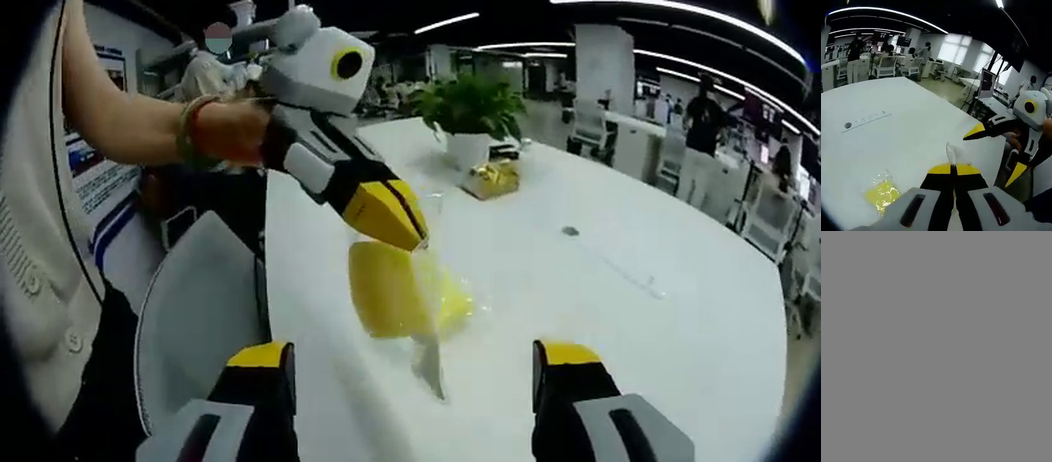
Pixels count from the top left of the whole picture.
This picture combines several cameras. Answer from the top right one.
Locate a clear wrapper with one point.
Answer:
(882, 192)

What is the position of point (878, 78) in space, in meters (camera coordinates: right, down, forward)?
(-1.436, -0.875, 2.061)

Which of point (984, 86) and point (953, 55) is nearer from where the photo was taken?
point (984, 86)

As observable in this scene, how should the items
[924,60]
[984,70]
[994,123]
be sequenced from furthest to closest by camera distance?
1. [924,60]
2. [984,70]
3. [994,123]

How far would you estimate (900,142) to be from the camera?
379 mm

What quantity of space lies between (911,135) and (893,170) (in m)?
0.18

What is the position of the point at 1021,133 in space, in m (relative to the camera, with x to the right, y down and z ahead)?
(0.192, 0.041, 0.171)

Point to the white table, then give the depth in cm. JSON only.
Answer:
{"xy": [903, 139], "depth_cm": 39.6}

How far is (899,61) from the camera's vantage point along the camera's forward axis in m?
2.97

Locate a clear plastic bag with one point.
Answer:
(951, 155)

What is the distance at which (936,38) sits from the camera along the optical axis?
472.6 centimetres

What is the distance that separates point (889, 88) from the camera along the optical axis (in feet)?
2.47

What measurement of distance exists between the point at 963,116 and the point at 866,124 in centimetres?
58.4

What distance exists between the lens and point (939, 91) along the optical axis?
10.696 ft

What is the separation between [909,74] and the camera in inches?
109.12

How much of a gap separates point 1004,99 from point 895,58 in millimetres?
2606

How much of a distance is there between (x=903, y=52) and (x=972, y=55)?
3095mm

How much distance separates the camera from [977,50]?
378.7cm

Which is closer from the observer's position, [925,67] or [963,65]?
[925,67]

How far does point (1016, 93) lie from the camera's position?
320.8 cm
